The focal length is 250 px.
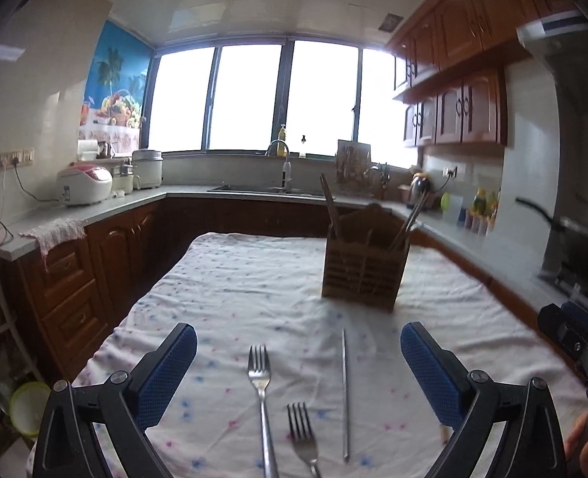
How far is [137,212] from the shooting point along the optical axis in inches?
45.07

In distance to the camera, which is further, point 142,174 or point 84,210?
point 142,174

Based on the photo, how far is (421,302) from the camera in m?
0.50

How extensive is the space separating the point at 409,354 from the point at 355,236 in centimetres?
42.3

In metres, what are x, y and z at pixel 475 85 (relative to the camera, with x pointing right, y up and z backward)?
(0.967, 0.850, -0.898)

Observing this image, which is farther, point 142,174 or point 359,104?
point 359,104

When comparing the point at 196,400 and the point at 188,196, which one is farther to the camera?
the point at 188,196

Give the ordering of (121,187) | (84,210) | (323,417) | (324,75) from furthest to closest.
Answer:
(324,75)
(121,187)
(84,210)
(323,417)

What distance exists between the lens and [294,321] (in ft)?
1.33

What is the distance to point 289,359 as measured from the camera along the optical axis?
30.9 cm

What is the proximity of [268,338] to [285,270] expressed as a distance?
27.1cm

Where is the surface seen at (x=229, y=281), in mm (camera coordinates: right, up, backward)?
(-141, -92, -529)

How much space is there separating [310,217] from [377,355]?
1203 millimetres

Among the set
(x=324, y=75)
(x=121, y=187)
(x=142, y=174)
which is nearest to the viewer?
(x=121, y=187)

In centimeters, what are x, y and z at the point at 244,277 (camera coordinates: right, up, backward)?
(-11.3, -8.6, -55.6)

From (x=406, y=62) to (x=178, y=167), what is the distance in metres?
2.06

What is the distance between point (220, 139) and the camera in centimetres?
201.4

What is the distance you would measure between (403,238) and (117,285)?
1190mm

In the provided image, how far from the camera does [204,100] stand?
1915mm

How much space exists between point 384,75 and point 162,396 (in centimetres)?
254.2

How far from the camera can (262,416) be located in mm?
214

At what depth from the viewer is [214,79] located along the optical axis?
6.085 ft

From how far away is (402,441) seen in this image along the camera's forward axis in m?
0.17
